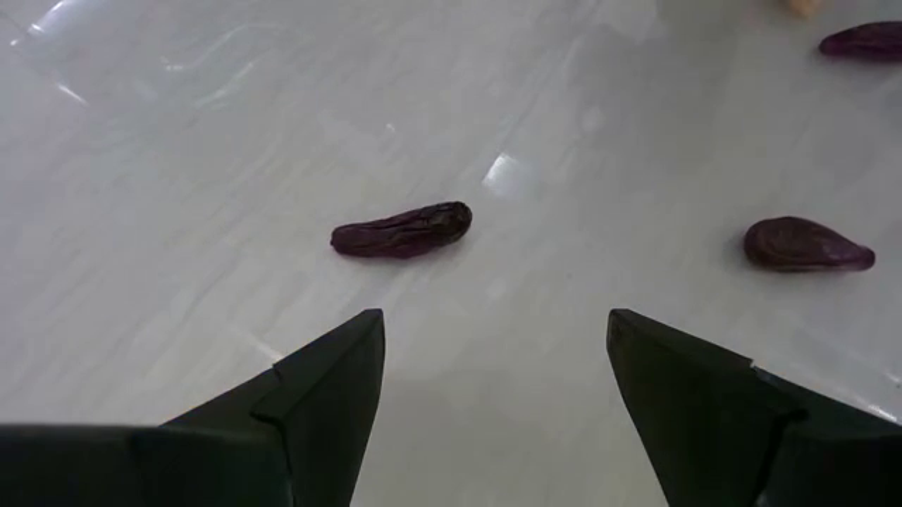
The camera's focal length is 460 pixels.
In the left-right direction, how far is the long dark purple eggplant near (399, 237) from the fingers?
Left by 33 millimetres.

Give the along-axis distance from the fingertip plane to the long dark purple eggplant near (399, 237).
~82 millimetres.

